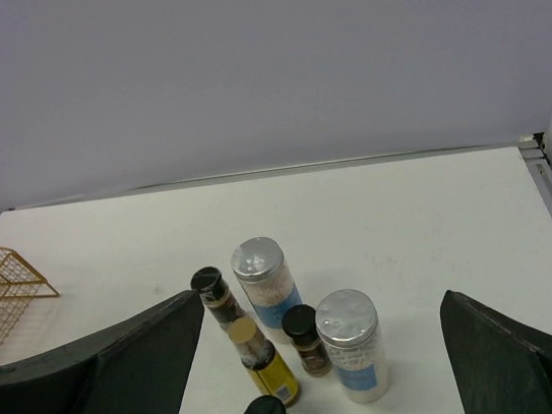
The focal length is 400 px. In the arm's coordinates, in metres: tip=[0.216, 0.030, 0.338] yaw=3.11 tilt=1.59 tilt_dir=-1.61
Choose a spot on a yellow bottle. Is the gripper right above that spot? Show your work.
Yellow bottle: at (263, 360)
Where the gripper would land: below the picture
Offset right in the picture ≈ -0.104 m
Offset up in the picture ≈ 0.094 m
Picture right, in the arm's axes = (cos(yaw), sin(yaw)) = (cos(3.11), sin(3.11)) = (-1.000, 0.032)
Picture up, in the arm's axes = (-sin(yaw), cos(yaw)) = (-0.032, -1.000)
Move = offset right · picture right + offset up · picture up = -0.104 · (-1.000, 0.032) + 0.094 · (-0.032, -1.000) = (0.101, -0.097) m
New position = tip + move = (0.216, 0.030) + (0.101, -0.097) = (0.317, -0.067) m
Distance to move = √(0.101² + (-0.097)²) = 0.140 m
Lined up (within 0.02 m)? 0.140 ≥ 0.02, so no
